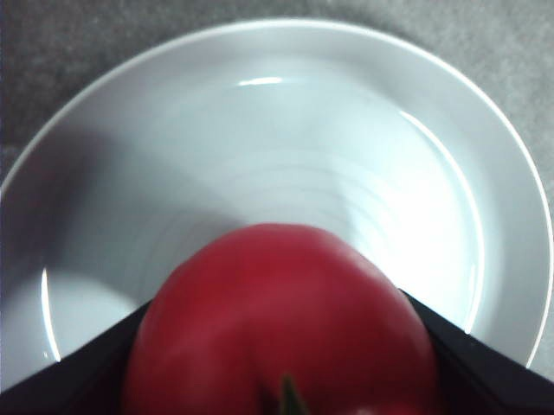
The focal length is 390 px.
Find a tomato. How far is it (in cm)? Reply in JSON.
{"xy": [281, 323], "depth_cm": 7.5}
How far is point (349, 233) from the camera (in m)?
0.140
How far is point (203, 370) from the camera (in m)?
0.072
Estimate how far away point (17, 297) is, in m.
0.119
